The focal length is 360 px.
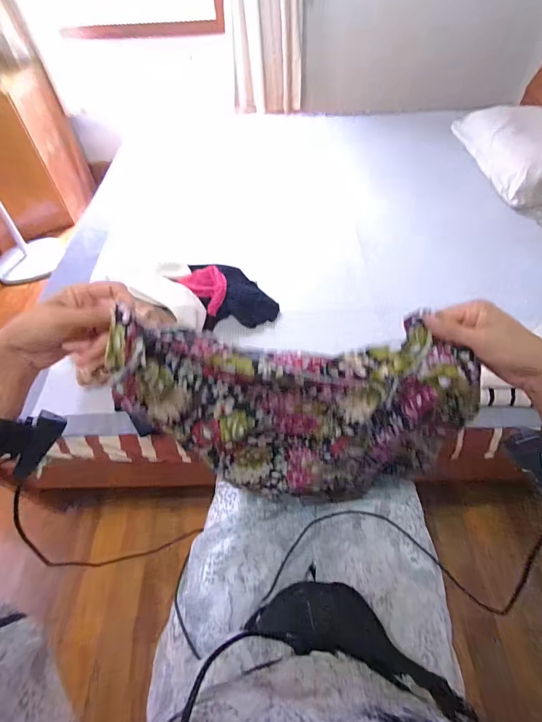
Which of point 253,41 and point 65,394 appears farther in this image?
point 253,41

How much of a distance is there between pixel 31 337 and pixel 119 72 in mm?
2283

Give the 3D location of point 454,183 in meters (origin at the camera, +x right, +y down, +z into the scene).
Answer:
(0.697, -0.675, 1.352)

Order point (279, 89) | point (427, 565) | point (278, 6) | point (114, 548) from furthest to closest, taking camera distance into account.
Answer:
point (279, 89), point (278, 6), point (114, 548), point (427, 565)

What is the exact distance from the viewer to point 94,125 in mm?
2077

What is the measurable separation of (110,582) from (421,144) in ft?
6.53

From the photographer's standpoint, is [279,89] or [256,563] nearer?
[256,563]

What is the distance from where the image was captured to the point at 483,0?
1.88 meters

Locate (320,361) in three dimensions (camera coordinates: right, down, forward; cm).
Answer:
(5.7, 0.0, 40.6)

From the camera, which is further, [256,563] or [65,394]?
[65,394]

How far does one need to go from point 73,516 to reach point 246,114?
2132 millimetres

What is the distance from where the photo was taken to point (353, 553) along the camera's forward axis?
2.084 ft

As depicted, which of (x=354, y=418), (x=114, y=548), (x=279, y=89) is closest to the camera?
(x=354, y=418)

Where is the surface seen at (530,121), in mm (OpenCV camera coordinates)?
(917, -846, 1258)

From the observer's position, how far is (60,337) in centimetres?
37.2

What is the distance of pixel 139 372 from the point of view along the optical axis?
378 mm

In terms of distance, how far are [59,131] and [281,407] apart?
2.35 meters

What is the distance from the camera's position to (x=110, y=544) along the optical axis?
109.0cm

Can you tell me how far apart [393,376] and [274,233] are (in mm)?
974

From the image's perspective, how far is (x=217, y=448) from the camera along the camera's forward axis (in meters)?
0.56

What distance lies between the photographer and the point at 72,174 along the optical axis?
2.09m

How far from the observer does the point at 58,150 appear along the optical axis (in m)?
1.94

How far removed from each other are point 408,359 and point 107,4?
236.9cm
